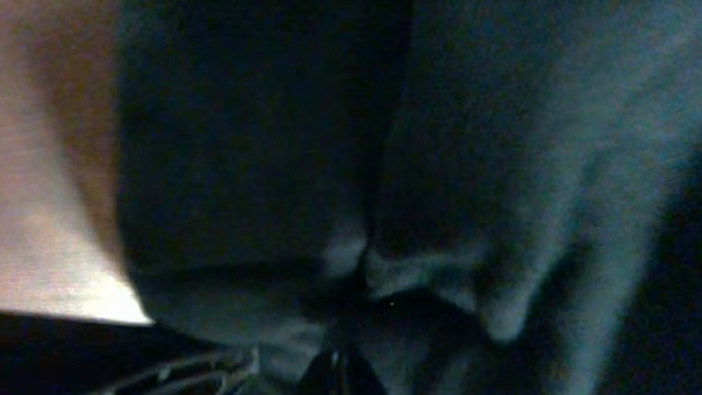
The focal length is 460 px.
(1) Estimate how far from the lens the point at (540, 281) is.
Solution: 103 mm
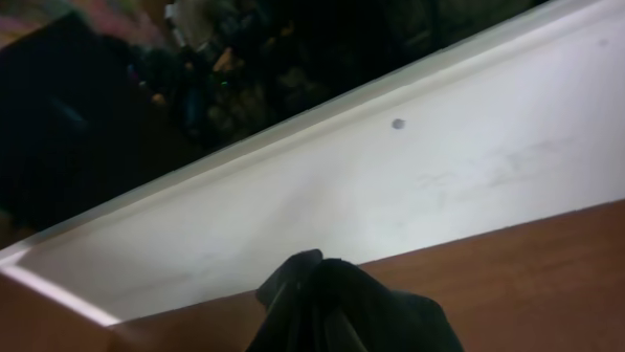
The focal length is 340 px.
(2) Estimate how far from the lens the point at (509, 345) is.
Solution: 552 mm
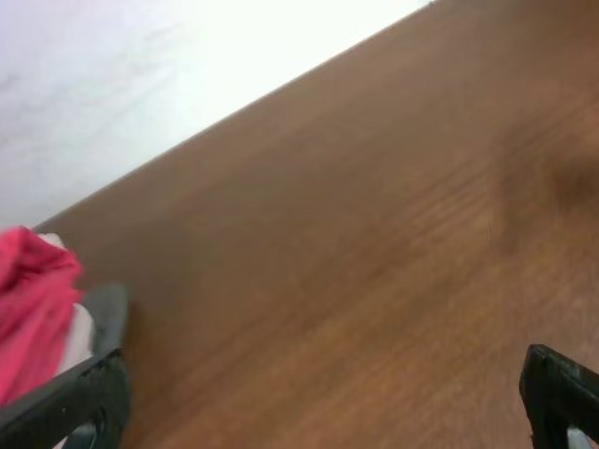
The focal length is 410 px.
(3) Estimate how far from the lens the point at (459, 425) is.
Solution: 223 mm
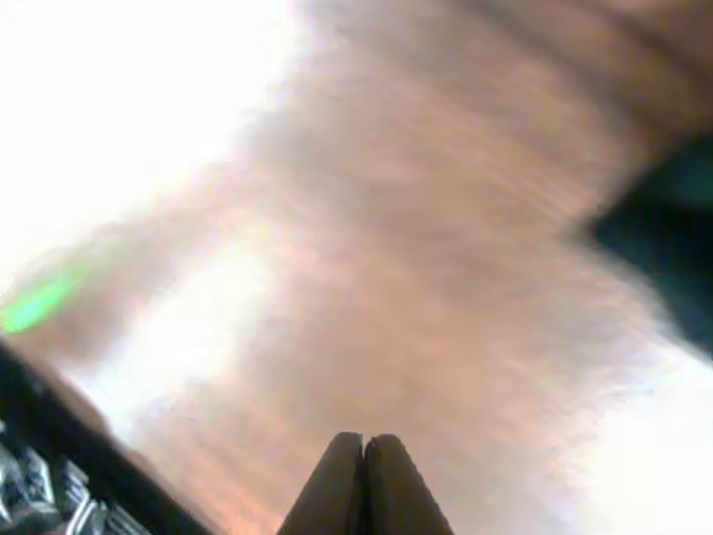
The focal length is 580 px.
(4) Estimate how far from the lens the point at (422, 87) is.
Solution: 121 mm
